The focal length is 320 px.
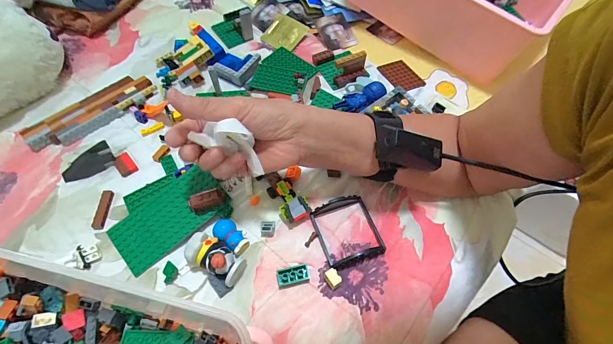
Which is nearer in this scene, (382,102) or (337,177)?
(337,177)

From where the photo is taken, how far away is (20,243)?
356 millimetres

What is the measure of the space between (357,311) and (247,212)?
0.162 metres

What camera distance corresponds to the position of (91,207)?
15.11 inches

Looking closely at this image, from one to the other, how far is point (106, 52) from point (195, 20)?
0.500 ft

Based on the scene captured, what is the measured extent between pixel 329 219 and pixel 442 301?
0.143m

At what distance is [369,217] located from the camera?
372 mm

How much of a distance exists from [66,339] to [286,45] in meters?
0.462

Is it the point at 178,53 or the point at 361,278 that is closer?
the point at 361,278

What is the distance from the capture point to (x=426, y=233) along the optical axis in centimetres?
36.9

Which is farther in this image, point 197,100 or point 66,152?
point 66,152

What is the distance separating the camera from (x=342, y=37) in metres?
0.538

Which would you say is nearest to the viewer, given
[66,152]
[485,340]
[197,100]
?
[197,100]

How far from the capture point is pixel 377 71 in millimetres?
498

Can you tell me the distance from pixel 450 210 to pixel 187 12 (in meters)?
0.541

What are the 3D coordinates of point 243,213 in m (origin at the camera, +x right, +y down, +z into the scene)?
(-0.074, 0.049, 0.381)

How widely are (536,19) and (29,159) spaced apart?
81.2 centimetres

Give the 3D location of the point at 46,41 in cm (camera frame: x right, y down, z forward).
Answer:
(-35.4, -17.7, 43.8)

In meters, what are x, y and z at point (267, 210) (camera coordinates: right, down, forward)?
(-0.046, 0.046, 0.377)

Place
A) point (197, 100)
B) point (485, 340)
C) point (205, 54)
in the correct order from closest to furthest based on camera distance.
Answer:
1. point (197, 100)
2. point (485, 340)
3. point (205, 54)

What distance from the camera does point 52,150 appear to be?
0.424 m

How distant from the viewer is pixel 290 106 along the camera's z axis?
295mm

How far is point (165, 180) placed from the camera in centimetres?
38.1
